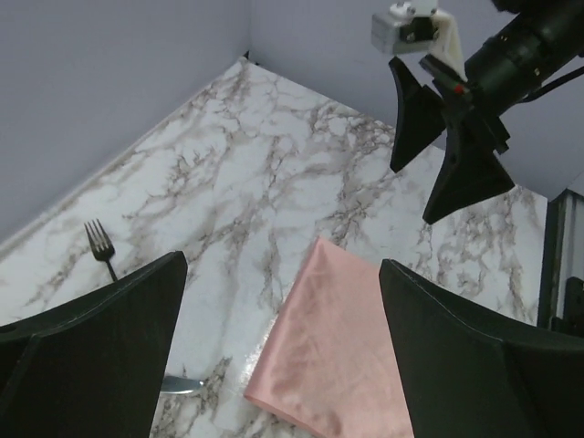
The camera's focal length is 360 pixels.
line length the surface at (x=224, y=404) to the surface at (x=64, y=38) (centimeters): 47.0
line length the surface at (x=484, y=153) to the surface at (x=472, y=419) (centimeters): 26.6
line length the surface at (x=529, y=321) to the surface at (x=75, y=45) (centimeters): 73.6
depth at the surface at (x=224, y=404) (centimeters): 41.6
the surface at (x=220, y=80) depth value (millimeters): 743
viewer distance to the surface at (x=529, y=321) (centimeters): 54.0
